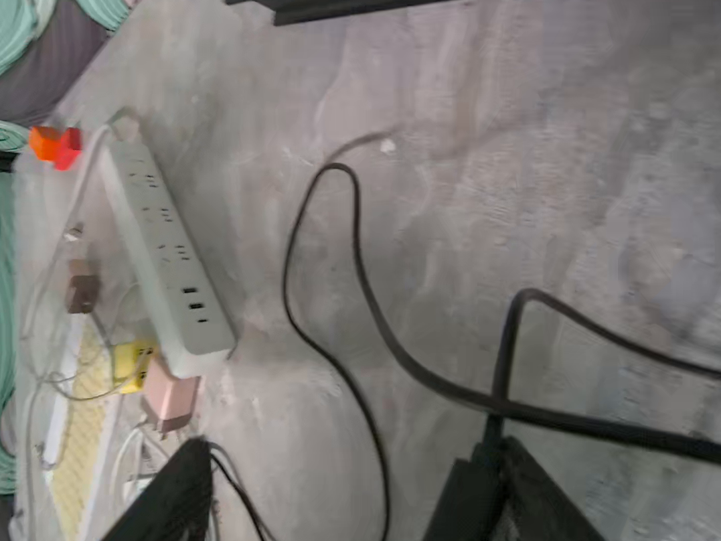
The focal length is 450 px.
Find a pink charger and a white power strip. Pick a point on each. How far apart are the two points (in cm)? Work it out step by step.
Pink charger: at (169, 398), depth ≈ 35.3 cm
White power strip: at (165, 256), depth ≈ 35.3 cm
Difference across the image ≈ 10.4 cm
Depth difference = 35.3 - 35.3 = 0.0 cm
Straight-line distance = sqrt(difference across the image^2 + depth difference^2) = sqrt(10.4^2 + 0.0^2) = 10.4 cm
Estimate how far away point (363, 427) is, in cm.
25.2
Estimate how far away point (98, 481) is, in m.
0.502
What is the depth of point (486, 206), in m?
0.212
